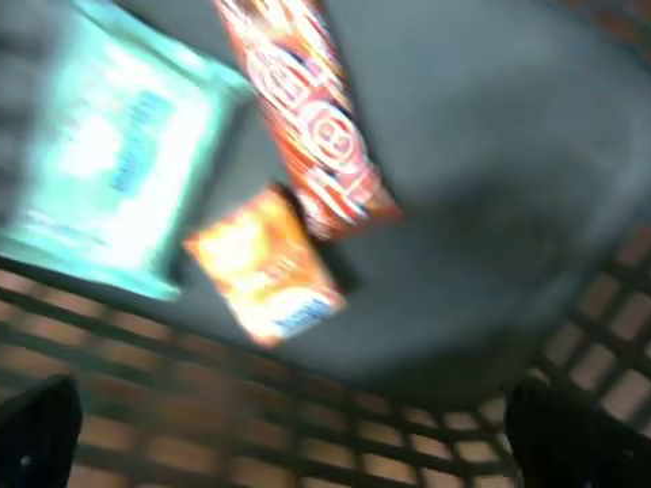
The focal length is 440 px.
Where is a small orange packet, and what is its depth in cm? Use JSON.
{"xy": [263, 265], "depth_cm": 22.9}
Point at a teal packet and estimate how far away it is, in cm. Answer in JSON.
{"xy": [110, 149], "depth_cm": 21.2}
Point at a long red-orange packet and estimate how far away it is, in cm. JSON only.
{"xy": [307, 110], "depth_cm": 21.5}
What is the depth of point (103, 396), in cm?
19.5
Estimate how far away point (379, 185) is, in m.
0.24
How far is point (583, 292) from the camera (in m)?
0.27
